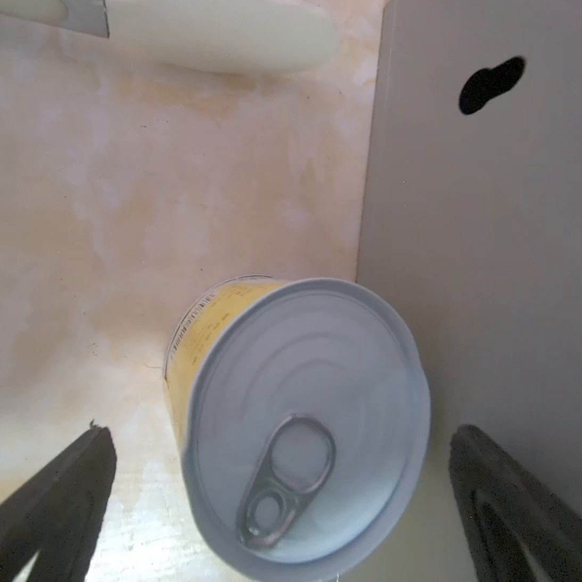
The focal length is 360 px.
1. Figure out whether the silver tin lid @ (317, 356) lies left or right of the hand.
Going by the photo, right.
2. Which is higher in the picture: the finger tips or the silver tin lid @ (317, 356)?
In the picture, the silver tin lid @ (317, 356) appears higher than the finger tips.
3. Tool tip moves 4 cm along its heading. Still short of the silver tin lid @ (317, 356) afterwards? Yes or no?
No
